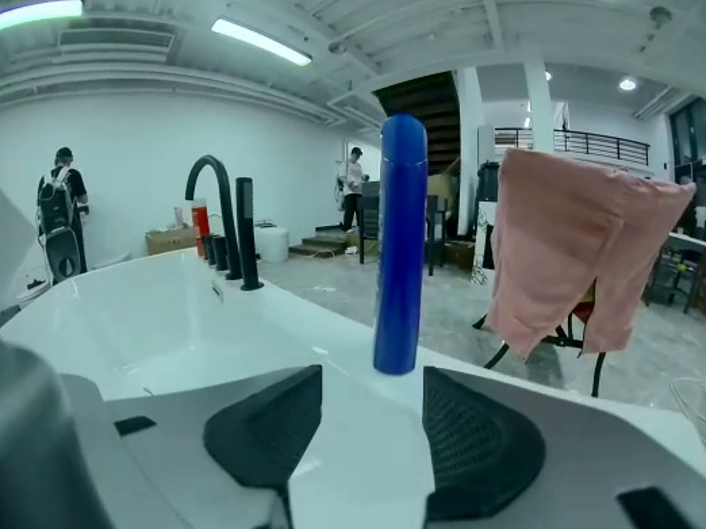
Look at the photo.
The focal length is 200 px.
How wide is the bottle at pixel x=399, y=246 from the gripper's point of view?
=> Approximately 0.028 m.
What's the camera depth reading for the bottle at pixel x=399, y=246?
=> Looks like 0.125 m.
